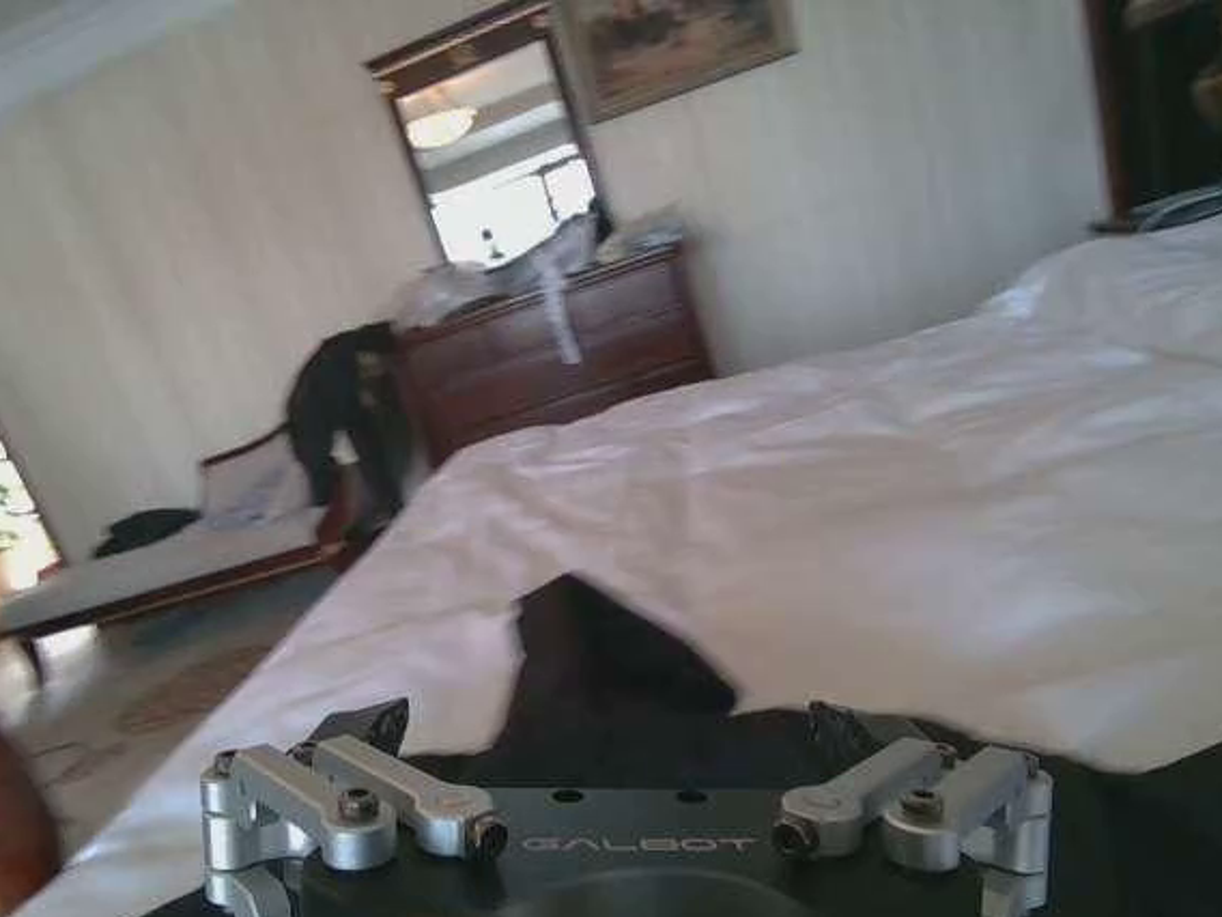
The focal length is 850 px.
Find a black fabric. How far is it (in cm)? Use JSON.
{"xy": [151, 526], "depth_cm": 382.6}
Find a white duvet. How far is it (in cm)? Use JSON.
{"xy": [988, 526], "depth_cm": 64.9}
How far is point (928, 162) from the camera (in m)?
3.182
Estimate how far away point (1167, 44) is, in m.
2.839
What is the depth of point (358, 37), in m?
3.281
